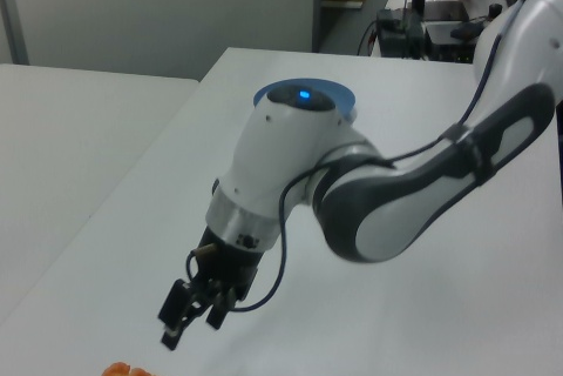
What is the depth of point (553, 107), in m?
0.700
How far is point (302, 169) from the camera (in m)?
0.747
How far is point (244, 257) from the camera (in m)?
0.809
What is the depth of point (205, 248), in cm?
82.4
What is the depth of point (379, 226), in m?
0.696
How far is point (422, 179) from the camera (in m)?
0.693
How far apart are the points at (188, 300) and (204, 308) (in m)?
0.043
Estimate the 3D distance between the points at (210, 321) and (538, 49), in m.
0.496
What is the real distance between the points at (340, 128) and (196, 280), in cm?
23.9
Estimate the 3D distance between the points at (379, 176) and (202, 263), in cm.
23.1
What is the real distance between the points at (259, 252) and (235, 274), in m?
0.039
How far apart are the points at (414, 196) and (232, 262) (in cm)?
21.6
